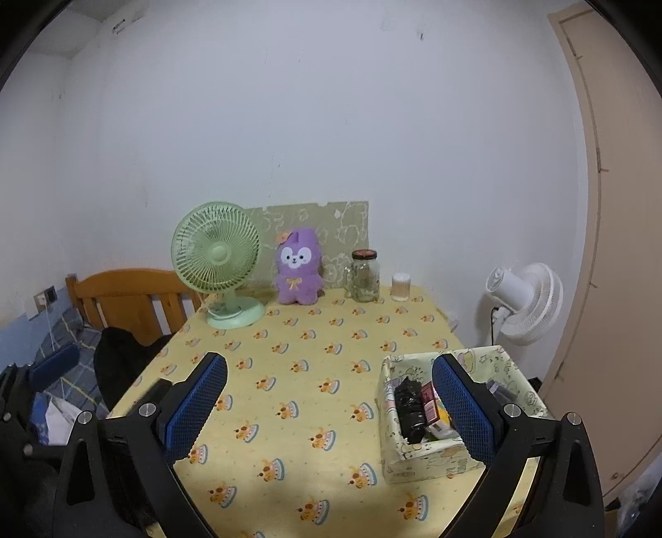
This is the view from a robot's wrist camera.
- If you guide a person sharing the camera's view toward the green desk fan by clock directions, with 12 straight ahead, is it closer to 3 o'clock or 9 o'clock?
- 9 o'clock
- Imagine arms parked at each side of the frame. Which arm, right or left, would need to stretch more to reach the green desk fan?
- Right
- Would you need to subtract from the patterned fabric box at 434,459's x-coordinate to reach the centre's x?
- Yes
